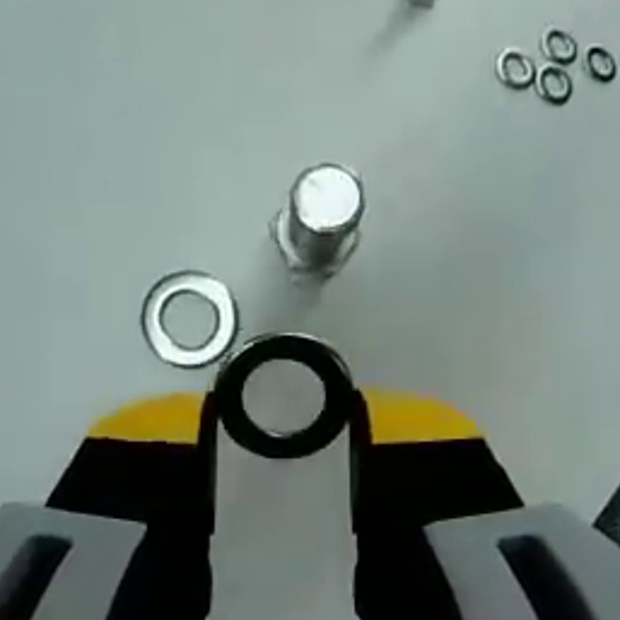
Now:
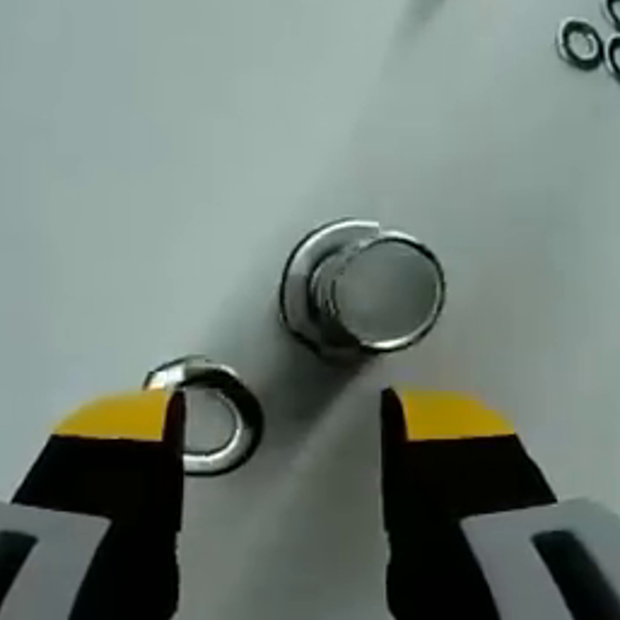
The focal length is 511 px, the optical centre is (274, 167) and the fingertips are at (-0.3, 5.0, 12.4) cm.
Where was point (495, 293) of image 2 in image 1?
[418, 291]
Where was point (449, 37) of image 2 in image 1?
[408, 60]
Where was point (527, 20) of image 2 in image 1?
[475, 49]
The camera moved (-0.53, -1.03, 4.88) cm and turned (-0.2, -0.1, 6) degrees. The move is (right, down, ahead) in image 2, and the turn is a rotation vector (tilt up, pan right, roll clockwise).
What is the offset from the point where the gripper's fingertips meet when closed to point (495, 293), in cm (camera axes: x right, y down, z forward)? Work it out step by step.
Same point in image 1: (418, 291)
Lens distortion: too large to triangulate
Depth ≈ 13.4 cm
Right of the camera ≈ 6.3 cm
Down from the camera ≈ 3.6 cm
From the fingertips = (right, down, depth) - fingertips = (6.3, 3.6, 13.4) - (-0.3, 5.0, 12.4) = (6.6, -1.4, 1.0) cm
Would the fingertips close on that exact spot? no
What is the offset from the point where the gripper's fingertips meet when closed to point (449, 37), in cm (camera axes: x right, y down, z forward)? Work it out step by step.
Same point in image 1: (408, 60)
Lens distortion: too large to triangulate
Depth ≈ 15.2 cm
Right of the camera ≈ 5.6 cm
Down from the camera ≈ -4.1 cm
From the fingertips = (right, down, depth) - fingertips = (5.6, -4.1, 15.2) - (-0.3, 5.0, 12.4) = (5.9, -9.1, 2.8) cm
Would the fingertips close on that exact spot? no
